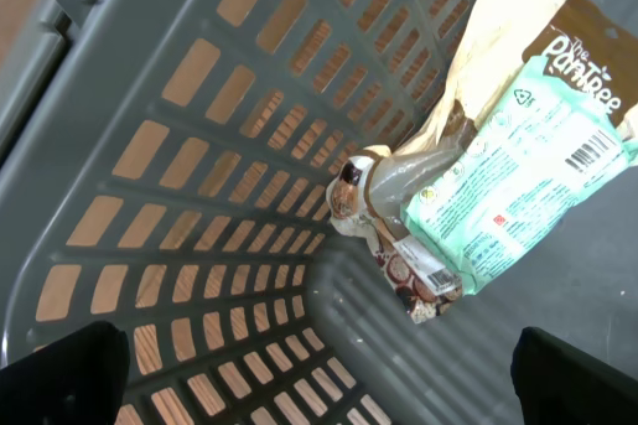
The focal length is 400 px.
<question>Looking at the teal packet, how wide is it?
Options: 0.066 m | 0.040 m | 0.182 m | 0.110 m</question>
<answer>0.066 m</answer>
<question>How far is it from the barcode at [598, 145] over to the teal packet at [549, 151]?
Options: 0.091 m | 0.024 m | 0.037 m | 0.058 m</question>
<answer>0.024 m</answer>
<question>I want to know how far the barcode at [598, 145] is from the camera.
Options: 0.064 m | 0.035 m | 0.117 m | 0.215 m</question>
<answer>0.215 m</answer>
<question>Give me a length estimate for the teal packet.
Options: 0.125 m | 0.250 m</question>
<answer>0.125 m</answer>
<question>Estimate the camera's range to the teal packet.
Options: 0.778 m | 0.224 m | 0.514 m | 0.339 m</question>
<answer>0.224 m</answer>
